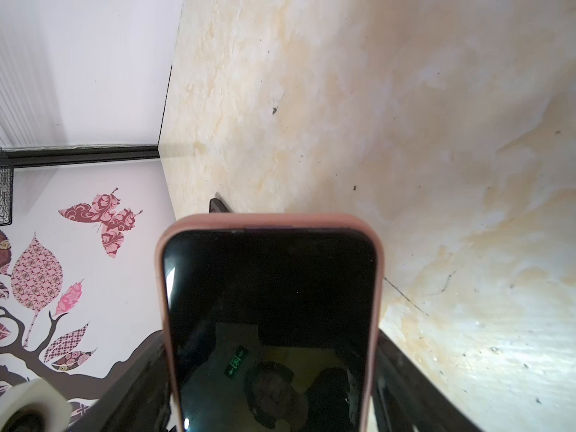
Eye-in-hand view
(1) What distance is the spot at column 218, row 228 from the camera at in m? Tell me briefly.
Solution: Approximately 0.072 metres.
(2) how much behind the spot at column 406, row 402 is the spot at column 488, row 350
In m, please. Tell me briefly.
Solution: Approximately 0.071 metres.
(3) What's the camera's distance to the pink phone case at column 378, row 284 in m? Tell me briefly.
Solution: Depth: 0.078 metres.
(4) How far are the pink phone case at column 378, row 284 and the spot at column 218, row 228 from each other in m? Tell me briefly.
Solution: roughly 0.052 metres
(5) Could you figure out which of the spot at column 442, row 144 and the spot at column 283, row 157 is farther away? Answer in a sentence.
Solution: I'd go with the spot at column 283, row 157.
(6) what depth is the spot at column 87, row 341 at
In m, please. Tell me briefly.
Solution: Maybe 0.550 metres.
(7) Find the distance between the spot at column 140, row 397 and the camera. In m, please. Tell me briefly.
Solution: Estimated at 0.067 metres.
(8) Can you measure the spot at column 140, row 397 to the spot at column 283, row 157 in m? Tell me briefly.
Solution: Estimated: 0.212 metres.
